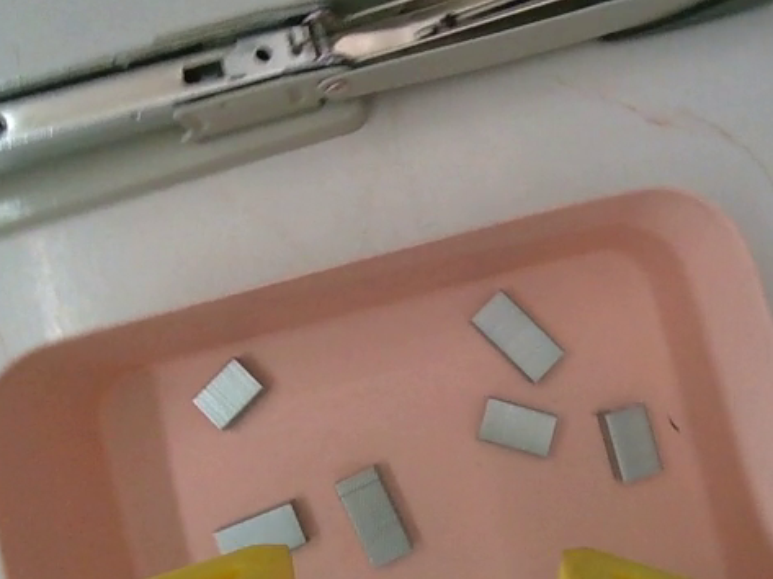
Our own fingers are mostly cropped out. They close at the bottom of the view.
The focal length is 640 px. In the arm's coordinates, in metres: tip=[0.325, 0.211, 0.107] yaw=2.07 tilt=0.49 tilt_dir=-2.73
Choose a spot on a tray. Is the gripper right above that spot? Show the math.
Tray: pixel (44, 445)
Where the gripper would land: (410, 469)
Error right in the picture ≈ -0.092 m
Error up in the picture ≈ 0.009 m
Picture right, in the arm's axes = (cos(yaw), sin(yaw)) = (cos(2.07), sin(2.07)) = (-0.479, 0.878)
Picture up, in the arm's axes = (-sin(yaw), cos(yaw)) = (-0.878, -0.479)
Move = error right × picture right + error up × picture up = -0.092 × (-0.479, 0.878) + 0.009 × (-0.878, -0.479) = (0.036, -0.085) m
Goal = tip + move = (0.325, 0.211) + (0.036, -0.085) = (0.361, 0.126) m
Distance to move = √(0.036² + (-0.085)²) = 0.092 m
Lined up (within 0.02 m)? 0.092 ≥ 0.02, so no
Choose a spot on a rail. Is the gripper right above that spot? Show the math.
Rail: pixel (273, 77)
Where the gripper would land: (410, 469)
Error right in the picture ≈ -0.035 m
Error up in the picture ≈ 0.101 m
Picture right, in the arm's axes = (cos(yaw), sin(yaw)) = (cos(2.07), sin(2.07)) = (-0.479, 0.878)
Picture up, in the arm's axes = (-sin(yaw), cos(yaw)) = (-0.878, -0.479)
Move = error right × picture right + error up × picture up = -0.035 × (-0.479, 0.878) + 0.101 × (-0.878, -0.479) = (-0.072, -0.079) m
Goal = tip + move = (0.325, 0.211) + (-0.072, -0.079) = (0.253, 0.132) m
Distance to move = √((-0.072)² + (-0.079)²) = 0.107 m
Lined up (within 0.02 m)? 0.107 ≥ 0.02, so no
